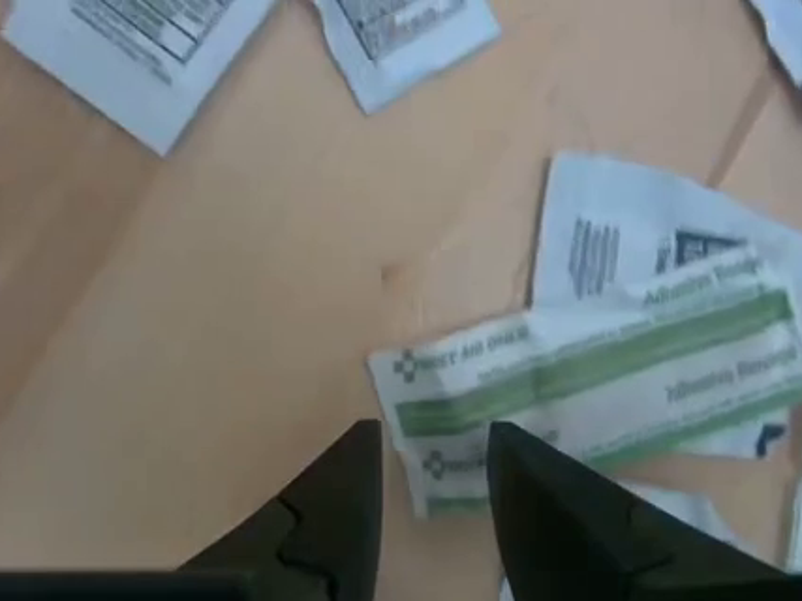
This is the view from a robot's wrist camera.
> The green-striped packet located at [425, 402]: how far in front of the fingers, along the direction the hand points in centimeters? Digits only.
1.1
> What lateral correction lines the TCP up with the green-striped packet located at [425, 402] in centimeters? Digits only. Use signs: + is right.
-0.2
